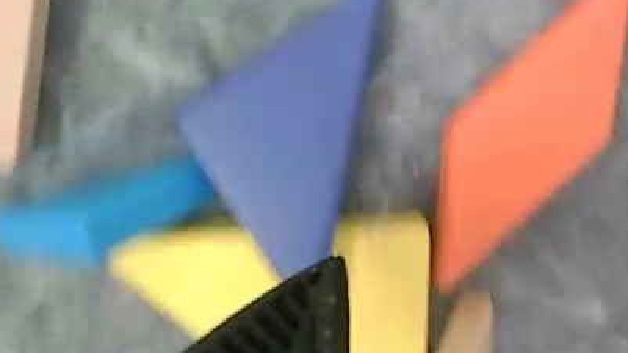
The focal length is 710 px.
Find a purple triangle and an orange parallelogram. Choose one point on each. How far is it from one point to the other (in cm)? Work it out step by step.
Purple triangle: at (285, 129), depth ~ 13.9 cm
Orange parallelogram: at (533, 129), depth ~ 15.1 cm
Gap across the image ~ 5.1 cm
Depth gap = 15.1 - 13.9 = 1.2 cm
Straight-line distance = sqrt(gap across the image**2 + depth gap**2) = sqrt(5.1**2 + 1.2**2) = 5.2 cm
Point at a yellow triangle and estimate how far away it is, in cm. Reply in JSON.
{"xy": [365, 341], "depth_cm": 15.7}
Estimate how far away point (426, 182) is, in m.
0.158
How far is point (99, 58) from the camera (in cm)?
13.7
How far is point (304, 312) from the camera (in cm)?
10.8
